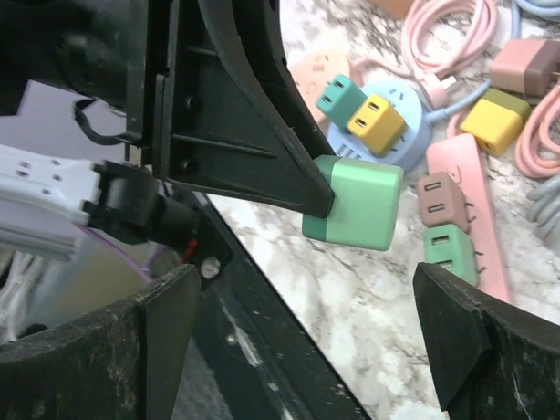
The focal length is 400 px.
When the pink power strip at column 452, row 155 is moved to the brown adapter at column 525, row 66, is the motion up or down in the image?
Up.

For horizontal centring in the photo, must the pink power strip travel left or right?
Left.

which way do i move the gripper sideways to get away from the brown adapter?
Left.

